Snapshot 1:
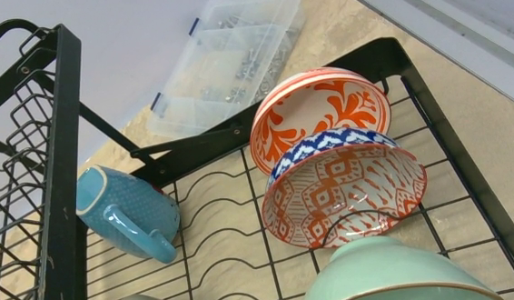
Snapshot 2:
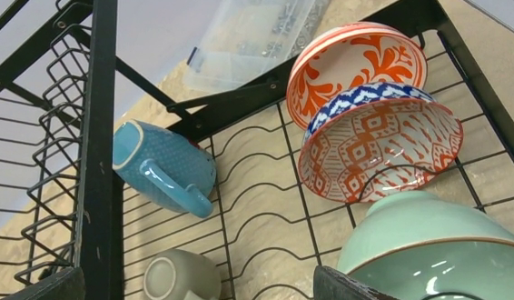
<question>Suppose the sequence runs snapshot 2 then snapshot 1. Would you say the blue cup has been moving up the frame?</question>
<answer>no</answer>
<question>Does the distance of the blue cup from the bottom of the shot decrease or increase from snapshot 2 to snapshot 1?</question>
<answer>decrease</answer>
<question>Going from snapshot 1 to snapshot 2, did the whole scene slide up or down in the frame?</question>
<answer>up</answer>
